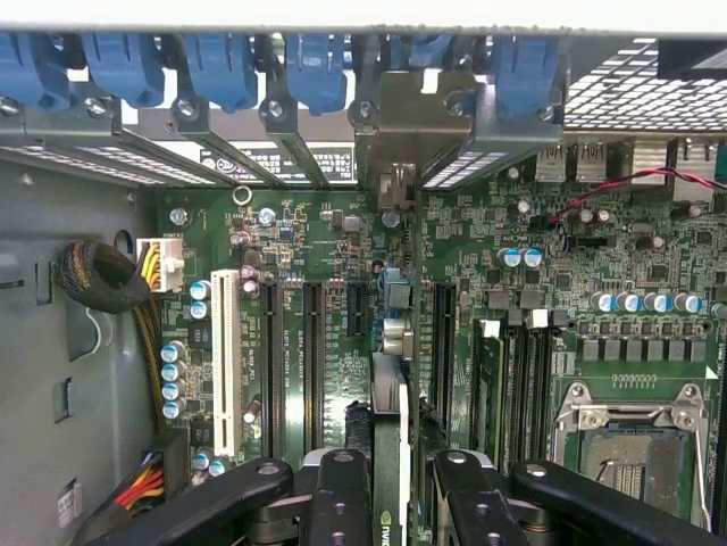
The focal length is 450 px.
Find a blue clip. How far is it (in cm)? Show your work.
Location: (314, 63)
Edges: (288, 75), (343, 72)
Apparent size = sqrt((343 - 288)**2 + (75 - 72)**2) = 55 px
Actual size ~ 1.1 cm
Distance = focal length * actual size / apparent size = 450 * 1.1 / 55 = 9.0 cm
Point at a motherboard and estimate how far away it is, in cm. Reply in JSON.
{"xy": [636, 261], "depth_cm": 21.2}
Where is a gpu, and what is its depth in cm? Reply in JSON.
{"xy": [390, 413], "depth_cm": 14.2}
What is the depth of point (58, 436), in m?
0.156
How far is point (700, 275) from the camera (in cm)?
21.2
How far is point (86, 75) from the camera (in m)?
0.098
